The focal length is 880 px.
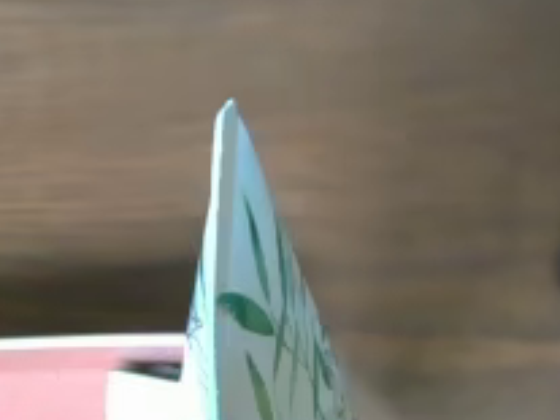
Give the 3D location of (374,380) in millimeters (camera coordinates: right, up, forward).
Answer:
(41, -75, 393)

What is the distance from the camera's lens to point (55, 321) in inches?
16.93

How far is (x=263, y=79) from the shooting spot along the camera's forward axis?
444 millimetres

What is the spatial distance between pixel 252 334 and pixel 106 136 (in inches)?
13.88

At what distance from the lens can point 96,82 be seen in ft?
1.52

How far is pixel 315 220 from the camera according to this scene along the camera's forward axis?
419 millimetres

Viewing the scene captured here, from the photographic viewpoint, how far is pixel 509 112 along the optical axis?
1.361 feet

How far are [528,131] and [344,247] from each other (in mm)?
100

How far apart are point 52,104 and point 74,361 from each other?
0.15 m

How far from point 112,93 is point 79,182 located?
0.05 metres

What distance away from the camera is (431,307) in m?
0.40

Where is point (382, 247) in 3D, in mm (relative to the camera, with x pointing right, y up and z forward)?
(47, -17, 409)

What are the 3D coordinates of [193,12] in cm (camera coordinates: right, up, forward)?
(-4.6, 10.5, 46.3)

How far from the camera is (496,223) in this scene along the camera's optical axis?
40.2 centimetres

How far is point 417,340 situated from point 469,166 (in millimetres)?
84

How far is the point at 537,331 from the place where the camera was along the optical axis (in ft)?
1.26

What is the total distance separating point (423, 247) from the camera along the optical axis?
0.41 meters

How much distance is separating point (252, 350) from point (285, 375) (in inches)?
0.42
